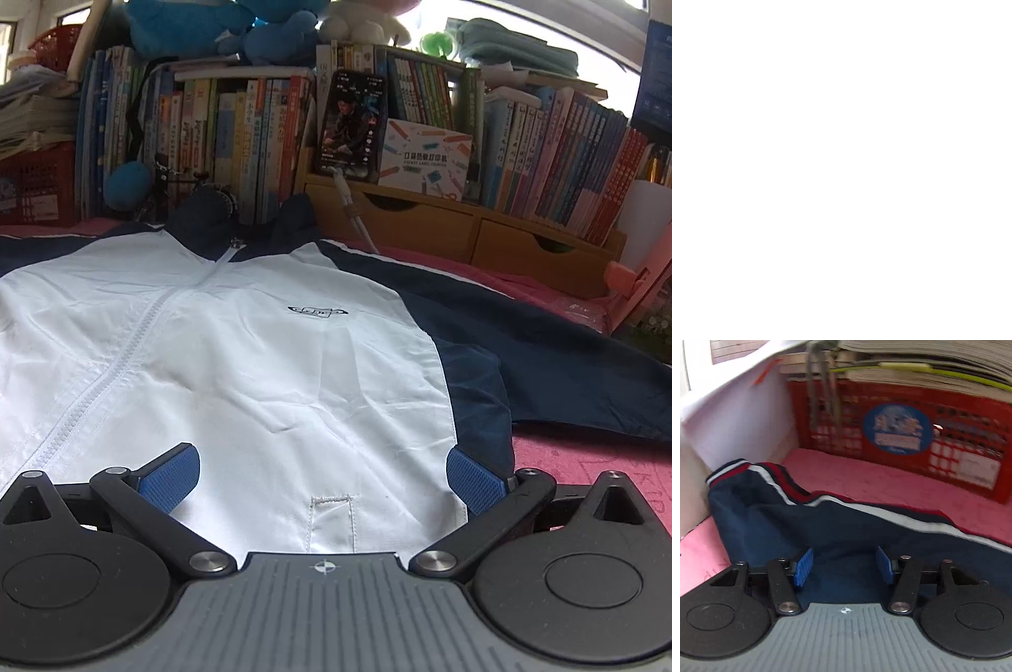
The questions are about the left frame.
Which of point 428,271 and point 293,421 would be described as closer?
point 293,421

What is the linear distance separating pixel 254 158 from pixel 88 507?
0.522 m

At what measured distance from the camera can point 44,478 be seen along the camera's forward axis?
0.229 feet

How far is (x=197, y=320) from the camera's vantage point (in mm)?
239

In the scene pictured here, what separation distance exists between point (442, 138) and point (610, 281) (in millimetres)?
278

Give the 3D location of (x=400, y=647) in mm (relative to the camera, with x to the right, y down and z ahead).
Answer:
(8, 39, 37)

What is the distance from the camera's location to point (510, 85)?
1.381 ft

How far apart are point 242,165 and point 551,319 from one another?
17.50 inches

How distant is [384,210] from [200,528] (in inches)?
17.47

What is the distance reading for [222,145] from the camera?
0.510m

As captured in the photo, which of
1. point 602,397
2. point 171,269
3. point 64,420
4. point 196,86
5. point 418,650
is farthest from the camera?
point 196,86

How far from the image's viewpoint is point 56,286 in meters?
0.268

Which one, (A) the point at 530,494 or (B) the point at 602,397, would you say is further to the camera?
(B) the point at 602,397

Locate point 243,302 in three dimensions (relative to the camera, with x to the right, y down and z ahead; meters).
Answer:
(-0.068, -0.025, 0.284)

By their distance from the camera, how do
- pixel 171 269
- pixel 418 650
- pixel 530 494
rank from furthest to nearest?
1. pixel 171 269
2. pixel 530 494
3. pixel 418 650

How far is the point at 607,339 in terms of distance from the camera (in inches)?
11.76

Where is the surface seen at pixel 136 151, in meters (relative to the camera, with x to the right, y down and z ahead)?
(-0.282, -0.268, 0.458)

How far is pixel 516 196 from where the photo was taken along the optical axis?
47.5cm

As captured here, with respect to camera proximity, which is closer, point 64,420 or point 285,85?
point 64,420

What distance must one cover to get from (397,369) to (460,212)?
329mm

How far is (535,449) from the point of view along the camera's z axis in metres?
0.212

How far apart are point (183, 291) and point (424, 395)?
18.8 centimetres

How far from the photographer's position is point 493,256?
0.488m
